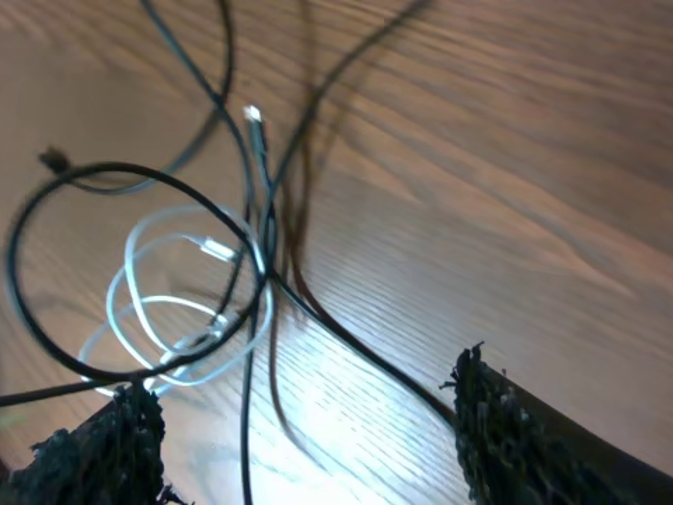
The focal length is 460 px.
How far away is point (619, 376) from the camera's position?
22.3cm

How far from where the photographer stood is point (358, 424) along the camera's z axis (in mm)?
268

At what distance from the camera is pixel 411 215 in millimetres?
256

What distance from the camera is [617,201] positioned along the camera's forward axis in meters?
0.223

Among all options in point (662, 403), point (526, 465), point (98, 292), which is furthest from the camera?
point (98, 292)

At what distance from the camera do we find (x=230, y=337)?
0.299 meters

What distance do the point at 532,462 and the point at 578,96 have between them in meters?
0.208

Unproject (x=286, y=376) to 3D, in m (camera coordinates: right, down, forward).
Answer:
(-0.032, 0.078, 0.285)

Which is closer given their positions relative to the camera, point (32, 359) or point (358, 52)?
point (358, 52)

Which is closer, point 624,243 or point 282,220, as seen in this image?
point 624,243

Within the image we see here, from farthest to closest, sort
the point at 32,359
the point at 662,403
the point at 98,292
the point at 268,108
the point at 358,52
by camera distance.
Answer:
the point at 32,359 → the point at 98,292 → the point at 268,108 → the point at 358,52 → the point at 662,403

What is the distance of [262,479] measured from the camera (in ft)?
0.956

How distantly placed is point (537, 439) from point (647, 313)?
0.187 metres

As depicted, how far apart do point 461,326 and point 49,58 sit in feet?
1.289

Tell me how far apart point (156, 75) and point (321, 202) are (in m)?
0.166

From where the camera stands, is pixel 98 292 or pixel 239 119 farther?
pixel 98 292

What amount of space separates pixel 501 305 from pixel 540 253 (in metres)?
0.032

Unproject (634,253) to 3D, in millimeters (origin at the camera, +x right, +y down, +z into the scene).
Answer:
(135, 0, 220)

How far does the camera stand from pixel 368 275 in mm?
266

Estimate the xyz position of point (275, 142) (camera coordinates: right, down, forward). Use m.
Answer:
(-0.039, -0.070, 0.287)

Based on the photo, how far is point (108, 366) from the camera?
342 mm

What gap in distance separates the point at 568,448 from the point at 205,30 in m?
0.326

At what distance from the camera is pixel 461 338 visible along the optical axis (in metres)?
0.247
